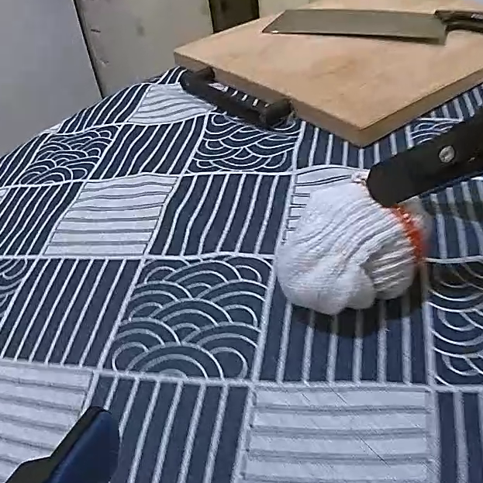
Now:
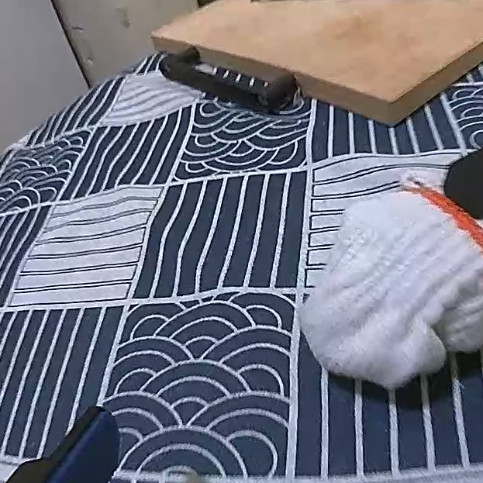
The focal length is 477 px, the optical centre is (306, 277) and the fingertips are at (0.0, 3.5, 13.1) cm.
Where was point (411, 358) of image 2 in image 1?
[346, 291]
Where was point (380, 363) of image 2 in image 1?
[325, 293]
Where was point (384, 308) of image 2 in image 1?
[329, 253]
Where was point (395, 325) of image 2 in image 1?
[336, 265]
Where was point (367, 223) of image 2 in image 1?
[324, 201]
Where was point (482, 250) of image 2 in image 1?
[399, 220]
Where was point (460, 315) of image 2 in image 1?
[382, 263]
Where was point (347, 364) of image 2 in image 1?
[303, 294]
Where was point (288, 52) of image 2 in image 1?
[287, 80]
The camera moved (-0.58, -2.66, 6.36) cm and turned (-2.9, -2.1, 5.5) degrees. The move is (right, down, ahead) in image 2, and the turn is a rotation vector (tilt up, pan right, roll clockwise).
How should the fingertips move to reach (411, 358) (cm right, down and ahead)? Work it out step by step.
Match in image 1: (346, 291)
Lens distortion: small
With the camera's turn undone = (346, 291) rotated by (2.9, 2.1, -5.5) degrees = (364, 262)
Parallax in y = 262 − 358 = -96 px
Pixels from centre = 262 − 277 = -15 px
Depth = (focal length × move down − pixels from centre × move ahead) ÷ parallax = (477 × (-2.66) − (-15) × 6.36) ÷ (-96) = (-1268.82 − (-95.4)) ÷ (-96) = -1173.42 ÷ (-96) = 12.2 cm
Right of the camera = (x − centre x) × depth ÷ focal length = (411 − 306) × 12.2 ÷ 477 = 2.7 cm
Down from the camera = (y − centre y) × depth ÷ focal length = (358 − 277) × 12.2 ÷ 477 = 2.1 cm
From the fingertips = (right, down, depth) − fingertips = (2.7, 2.1, 12.2) − (0.0, 3.5, 13.1) = (2.7, -1.4, -0.9) cm
Would closing now pinch that exact spot? maybe
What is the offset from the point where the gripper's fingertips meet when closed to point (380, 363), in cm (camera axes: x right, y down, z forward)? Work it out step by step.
Match in image 1: (325, 293)
Lens distortion: small
With the camera's turn undone = (325, 293) rotated by (2.9, 2.1, -5.5) degrees = (343, 266)
Parallax in y = 266 − 363 = -97 px
Pixels from centre = 266 − 277 = -11 px
Depth = (focal length × move down − pixels from centre × move ahead) ÷ parallax = (477 × (-2.66) − (-11) × 6.36) ÷ (-97) = (-1268.82 − (-69.96)) ÷ (-97) = -1198.86 ÷ (-97) = 12.4 cm
Right of the camera = (x − centre x) × depth ÷ focal length = (380 − 306) × 12.4 ÷ 477 = 1.9 cm
Down from the camera = (y − centre y) × depth ÷ focal length = (363 − 277) × 12.4 ÷ 477 = 2.2 cm
From the fingertips = (right, down, depth) − fingertips = (1.9, 2.2, 12.4) − (0.0, 3.5, 13.1) = (1.9, -1.3, -0.7) cm
Would closing now pinch that exact spot? maybe
